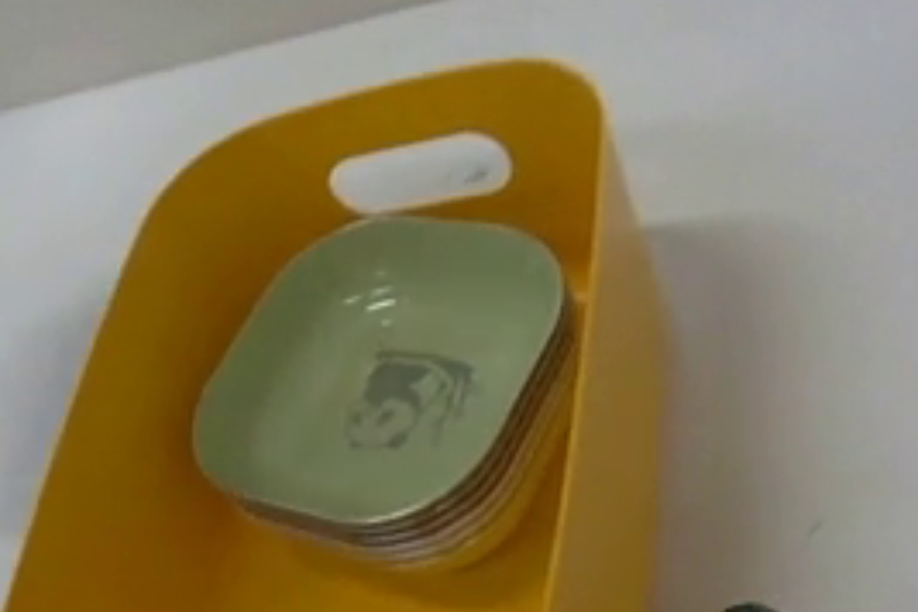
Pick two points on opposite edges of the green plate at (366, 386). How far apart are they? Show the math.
Actual size ≈ 13.6 cm
Edges: (302, 515), (448, 222)
Size in pixels = √((448 − 302)² + (515 − 222)²) = 327 px
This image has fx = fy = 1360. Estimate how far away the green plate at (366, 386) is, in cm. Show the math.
Distance = focal length × actual size / size in pixels = 1360 × 13.6 / 327 = 56.6 cm
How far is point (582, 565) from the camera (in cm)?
40.4
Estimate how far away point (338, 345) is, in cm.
58.5
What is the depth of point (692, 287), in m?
0.567
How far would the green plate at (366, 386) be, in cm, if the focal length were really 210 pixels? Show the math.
Distance = focal length × actual size / size in pixels = 210 × 13.6 / 327 = 8.7 cm
